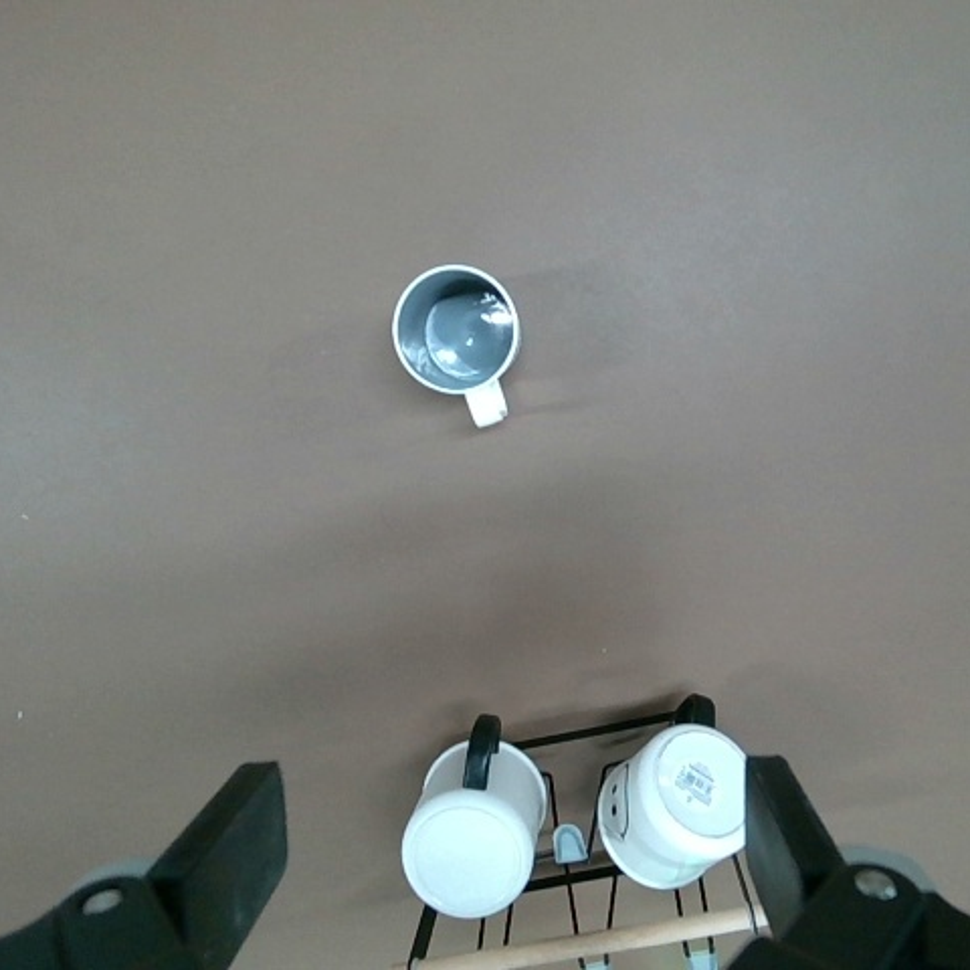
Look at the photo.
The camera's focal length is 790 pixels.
(1) What's the cup seen at [671, 807]'s width?
[1] 4.9 centimetres [2] 8.3 centimetres
Solution: [2]
(2) Depth of the cup seen at [671, 807] from the viewer?
[1] 26.0 centimetres [2] 50.2 centimetres
Solution: [2]
